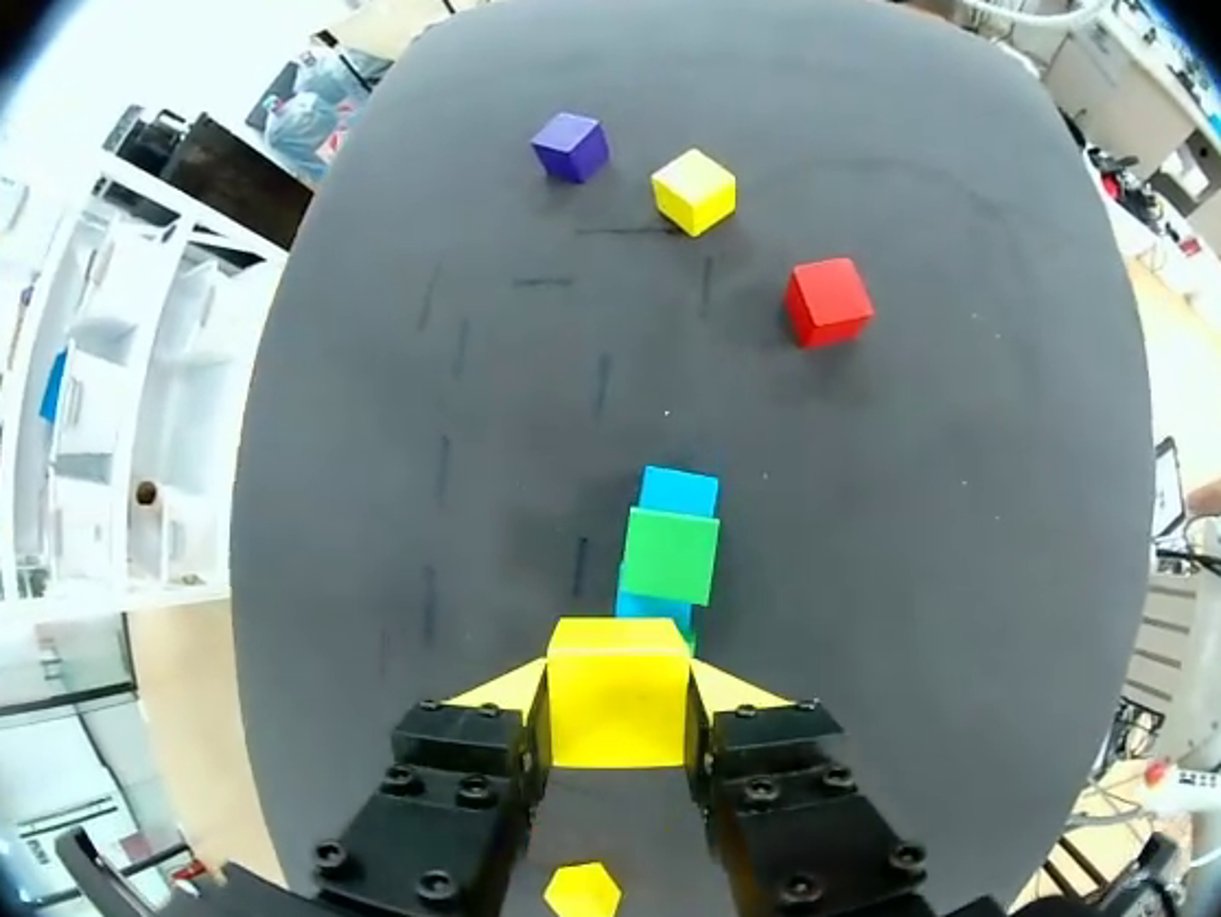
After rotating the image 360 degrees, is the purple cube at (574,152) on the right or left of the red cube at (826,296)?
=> Left.
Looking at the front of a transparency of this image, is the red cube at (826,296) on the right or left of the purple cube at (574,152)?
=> Right.
